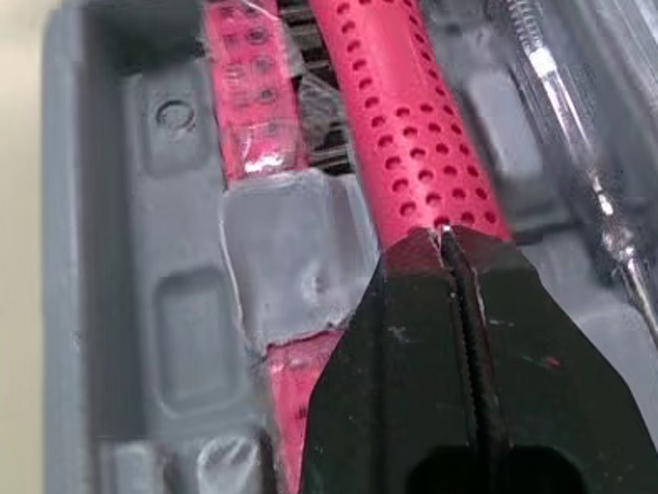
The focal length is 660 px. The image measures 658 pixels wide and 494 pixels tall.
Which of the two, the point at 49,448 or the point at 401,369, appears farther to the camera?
the point at 49,448

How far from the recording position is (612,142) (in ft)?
0.38

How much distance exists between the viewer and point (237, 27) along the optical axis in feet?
0.45

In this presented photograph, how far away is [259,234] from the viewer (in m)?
0.12

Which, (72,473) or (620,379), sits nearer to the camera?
(620,379)

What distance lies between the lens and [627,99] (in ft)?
0.38

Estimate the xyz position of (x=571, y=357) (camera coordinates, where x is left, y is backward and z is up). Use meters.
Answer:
(-0.024, -0.064, -0.011)

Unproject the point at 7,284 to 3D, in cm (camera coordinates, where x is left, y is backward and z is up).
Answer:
(6.5, -13.9, -0.7)

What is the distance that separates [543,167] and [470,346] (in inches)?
2.53

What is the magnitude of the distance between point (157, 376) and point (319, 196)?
1.70 inches

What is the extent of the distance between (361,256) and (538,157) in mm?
39

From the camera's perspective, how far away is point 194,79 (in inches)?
5.69

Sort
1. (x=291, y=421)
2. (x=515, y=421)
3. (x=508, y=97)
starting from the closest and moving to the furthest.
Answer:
(x=515, y=421), (x=291, y=421), (x=508, y=97)

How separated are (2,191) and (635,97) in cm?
13.2

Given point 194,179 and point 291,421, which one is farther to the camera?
point 194,179

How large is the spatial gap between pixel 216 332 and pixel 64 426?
28 mm

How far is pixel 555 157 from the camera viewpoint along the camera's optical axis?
119 mm

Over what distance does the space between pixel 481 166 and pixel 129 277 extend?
0.232 feet

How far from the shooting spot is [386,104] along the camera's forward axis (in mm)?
121

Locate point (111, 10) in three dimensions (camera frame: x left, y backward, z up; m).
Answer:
(0.047, -0.142, 0.051)

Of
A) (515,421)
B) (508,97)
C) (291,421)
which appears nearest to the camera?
(515,421)

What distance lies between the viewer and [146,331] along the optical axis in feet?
0.41

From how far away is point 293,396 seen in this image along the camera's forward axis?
0.351 feet
